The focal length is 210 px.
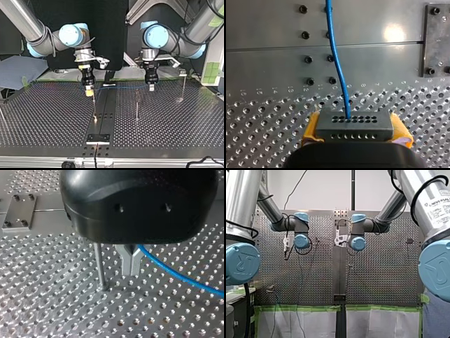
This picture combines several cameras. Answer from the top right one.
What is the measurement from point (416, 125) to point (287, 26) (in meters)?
0.235

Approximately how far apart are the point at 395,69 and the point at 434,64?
5.5 cm

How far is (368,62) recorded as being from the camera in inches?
11.39

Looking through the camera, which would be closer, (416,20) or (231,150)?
(416,20)

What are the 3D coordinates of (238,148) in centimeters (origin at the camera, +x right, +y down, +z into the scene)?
(-14.0, 9.2, 30.7)

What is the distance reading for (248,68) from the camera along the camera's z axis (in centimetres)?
27.8

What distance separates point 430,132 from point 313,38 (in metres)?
0.231

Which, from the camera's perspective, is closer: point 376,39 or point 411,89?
point 376,39

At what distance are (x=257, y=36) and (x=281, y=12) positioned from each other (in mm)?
42

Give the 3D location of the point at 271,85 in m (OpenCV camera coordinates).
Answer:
(-0.087, 0.002, 0.286)

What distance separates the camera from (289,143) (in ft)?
1.019

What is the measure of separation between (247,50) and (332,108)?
0.134 meters

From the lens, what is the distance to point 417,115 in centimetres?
31.8

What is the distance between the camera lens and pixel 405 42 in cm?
29.0

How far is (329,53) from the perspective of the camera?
0.282 m

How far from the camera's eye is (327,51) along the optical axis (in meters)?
0.281

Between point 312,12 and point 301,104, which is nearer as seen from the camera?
point 312,12

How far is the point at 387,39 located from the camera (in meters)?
0.284

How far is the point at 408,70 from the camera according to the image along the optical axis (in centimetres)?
29.8

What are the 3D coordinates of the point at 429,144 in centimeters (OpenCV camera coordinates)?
(15.0, 9.9, 33.3)

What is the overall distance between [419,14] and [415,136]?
7.20 inches
